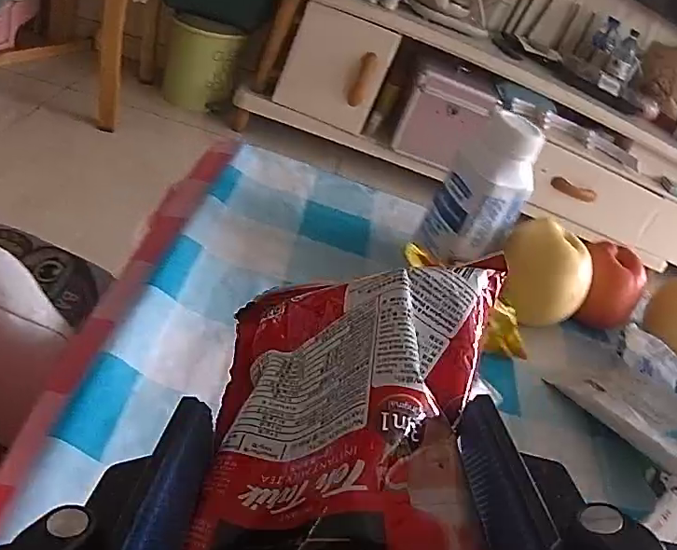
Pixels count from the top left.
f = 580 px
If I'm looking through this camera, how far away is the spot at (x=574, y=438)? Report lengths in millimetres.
around 347 mm
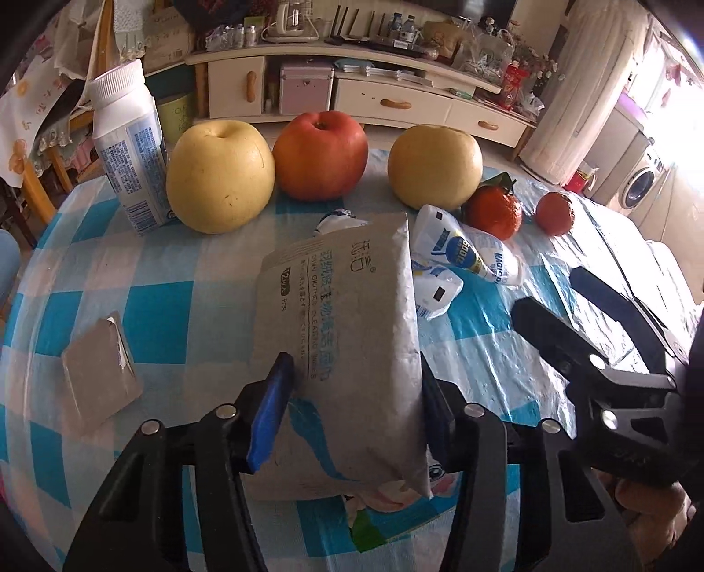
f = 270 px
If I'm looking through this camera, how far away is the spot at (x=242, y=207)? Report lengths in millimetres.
around 159 mm
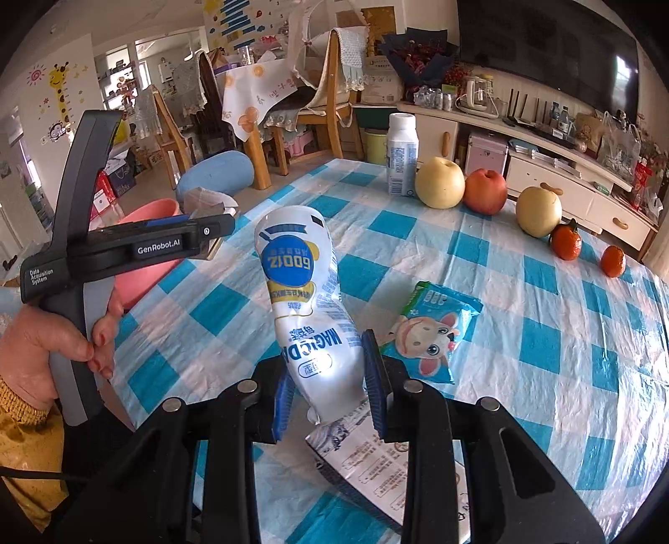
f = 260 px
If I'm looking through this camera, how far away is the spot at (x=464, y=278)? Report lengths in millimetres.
around 265 mm
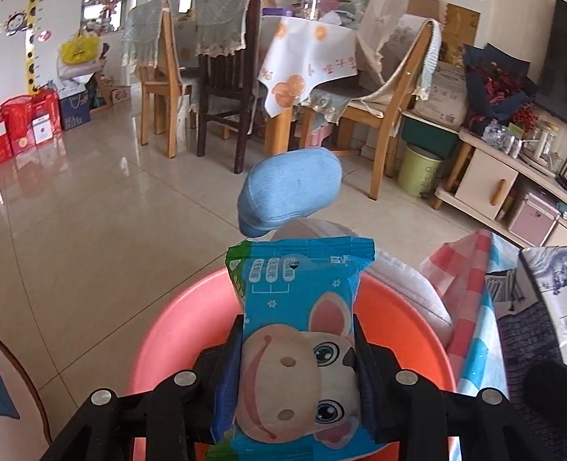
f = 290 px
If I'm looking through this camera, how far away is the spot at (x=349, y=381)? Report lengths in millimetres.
around 87 mm
